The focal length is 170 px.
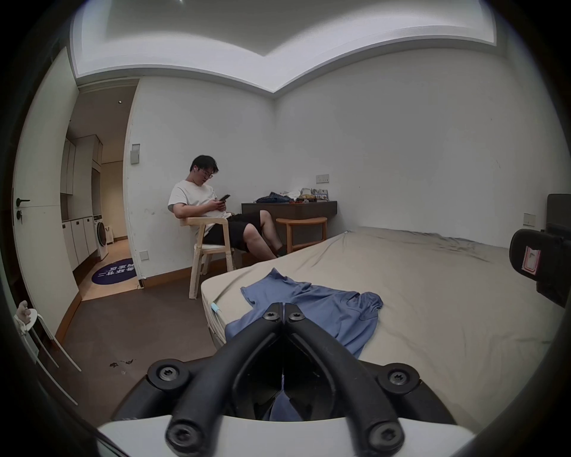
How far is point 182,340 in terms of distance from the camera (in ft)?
2.50

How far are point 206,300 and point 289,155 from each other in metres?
2.06

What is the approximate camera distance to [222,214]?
4.729ft

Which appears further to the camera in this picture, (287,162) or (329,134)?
(287,162)

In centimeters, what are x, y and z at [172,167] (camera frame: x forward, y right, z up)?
(141.0, -115.9, 63.5)

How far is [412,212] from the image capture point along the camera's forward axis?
118.9 centimetres

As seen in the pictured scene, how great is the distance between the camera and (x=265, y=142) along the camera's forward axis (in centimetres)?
213.4

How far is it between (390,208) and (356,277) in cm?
106.9

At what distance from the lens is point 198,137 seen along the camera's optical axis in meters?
1.54

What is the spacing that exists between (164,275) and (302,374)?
1897 mm

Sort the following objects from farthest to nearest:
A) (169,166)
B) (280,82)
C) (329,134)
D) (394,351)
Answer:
(280,82)
(329,134)
(169,166)
(394,351)

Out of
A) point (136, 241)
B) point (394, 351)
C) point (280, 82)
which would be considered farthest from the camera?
point (280, 82)

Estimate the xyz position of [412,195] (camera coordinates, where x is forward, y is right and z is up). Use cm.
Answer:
(116.7, 107.9, 28.8)

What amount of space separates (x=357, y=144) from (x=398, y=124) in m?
0.46

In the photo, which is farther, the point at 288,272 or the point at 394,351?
the point at 288,272

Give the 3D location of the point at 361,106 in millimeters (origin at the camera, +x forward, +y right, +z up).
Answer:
(1300, 764, 1235)

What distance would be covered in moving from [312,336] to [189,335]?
3.781 ft

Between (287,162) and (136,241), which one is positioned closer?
(136,241)

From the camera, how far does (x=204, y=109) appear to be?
4.948 ft

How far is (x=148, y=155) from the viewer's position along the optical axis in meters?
1.21

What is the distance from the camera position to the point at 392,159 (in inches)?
48.73

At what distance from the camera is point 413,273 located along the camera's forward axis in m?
0.56

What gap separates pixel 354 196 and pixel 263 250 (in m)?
1.04
